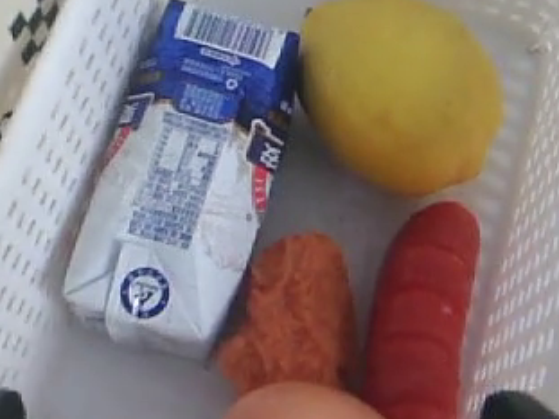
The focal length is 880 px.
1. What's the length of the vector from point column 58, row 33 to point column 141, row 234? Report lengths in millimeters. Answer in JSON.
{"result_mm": 59}
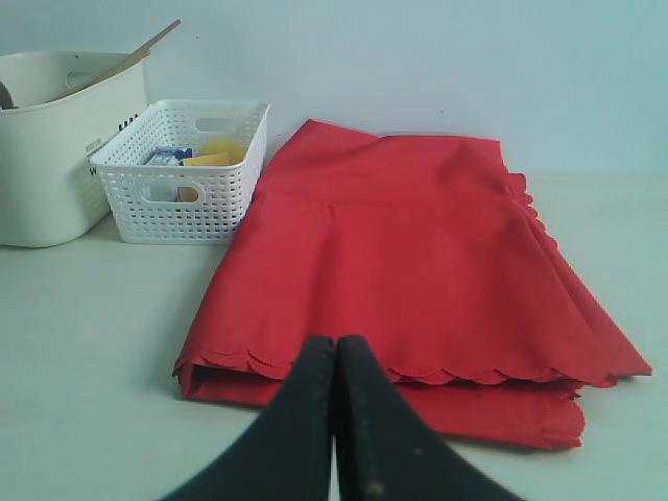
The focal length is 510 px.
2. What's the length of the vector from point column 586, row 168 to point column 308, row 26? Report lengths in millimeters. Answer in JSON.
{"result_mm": 394}
